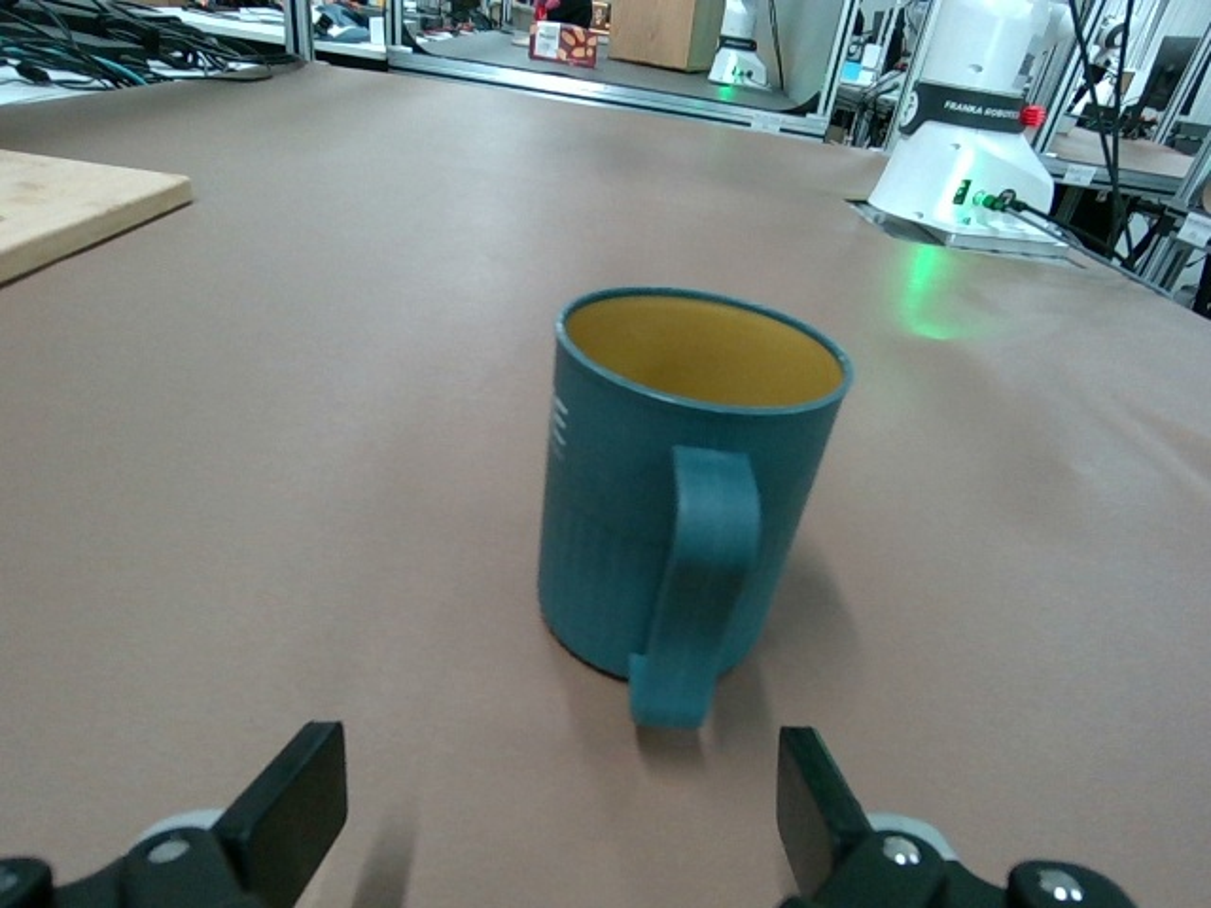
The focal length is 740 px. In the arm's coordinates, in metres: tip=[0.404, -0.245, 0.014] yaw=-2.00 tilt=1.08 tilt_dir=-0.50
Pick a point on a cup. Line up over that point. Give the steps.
Cup: pixel (678, 521)
Where the gripper would land: (557, 798)
Offset right in the image ~ 0.019 m
Offset up in the image ~ 0.019 m
Image right, in the arm's axes = (cos(yaw), sin(yaw)) = (cos(-2.00), sin(-2.00)) = (-0.416, -0.909)
Image up, in the arm's axes = (-sin(yaw), cos(yaw)) = (0.909, -0.416)
Move = offset right * image right + offset up * image up = 0.019 * (-0.416, -0.909) + 0.019 * (0.909, -0.416) = (0.009, -0.025) m
New position = tip + move = (0.404, -0.245) + (0.009, -0.025) = (0.413, -0.270) m
Distance to move = sqrt(0.009**2 + (-0.025)**2) = 0.027 m
Already lined up (within 0.02 m)? 0.027 >= 0.02, so no
